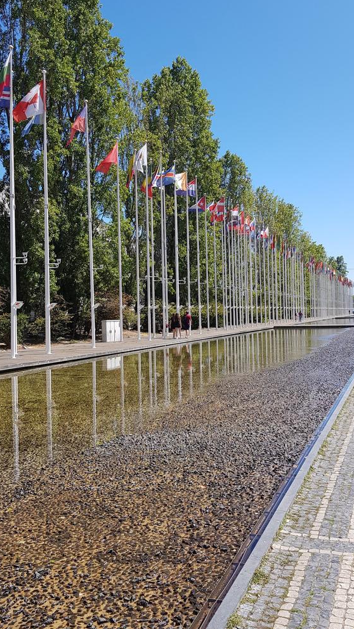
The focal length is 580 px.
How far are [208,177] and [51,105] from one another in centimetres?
2021

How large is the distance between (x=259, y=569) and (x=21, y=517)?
223cm

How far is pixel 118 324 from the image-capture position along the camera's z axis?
3292 cm

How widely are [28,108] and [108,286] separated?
1468 centimetres

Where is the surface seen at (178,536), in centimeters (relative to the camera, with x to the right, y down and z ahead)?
(1, 168, 443)

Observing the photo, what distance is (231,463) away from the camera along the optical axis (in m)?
6.50

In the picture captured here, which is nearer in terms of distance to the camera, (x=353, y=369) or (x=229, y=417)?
(x=229, y=417)

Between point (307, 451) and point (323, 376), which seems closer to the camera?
point (307, 451)

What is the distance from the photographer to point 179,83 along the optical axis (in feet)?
165

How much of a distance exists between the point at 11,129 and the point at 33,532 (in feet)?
61.4

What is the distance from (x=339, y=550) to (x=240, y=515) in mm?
1017

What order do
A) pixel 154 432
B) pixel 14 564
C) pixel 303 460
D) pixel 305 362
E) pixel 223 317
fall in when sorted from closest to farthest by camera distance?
1. pixel 14 564
2. pixel 303 460
3. pixel 154 432
4. pixel 305 362
5. pixel 223 317

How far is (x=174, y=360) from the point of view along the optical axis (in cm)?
2086

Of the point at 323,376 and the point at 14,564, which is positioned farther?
the point at 323,376

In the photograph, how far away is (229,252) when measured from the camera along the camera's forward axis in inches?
1772

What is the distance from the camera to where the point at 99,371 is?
17303 mm

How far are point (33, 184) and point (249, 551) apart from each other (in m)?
29.2

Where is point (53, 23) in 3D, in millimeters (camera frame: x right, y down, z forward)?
(-6877, -16250, 31731)

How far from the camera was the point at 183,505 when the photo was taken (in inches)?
202

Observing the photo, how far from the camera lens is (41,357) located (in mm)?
21661

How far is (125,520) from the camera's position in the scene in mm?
4812

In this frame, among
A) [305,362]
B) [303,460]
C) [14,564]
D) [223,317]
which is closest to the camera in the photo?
[14,564]

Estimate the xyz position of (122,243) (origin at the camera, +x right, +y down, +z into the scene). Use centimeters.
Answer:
(-353, -460, 3751)
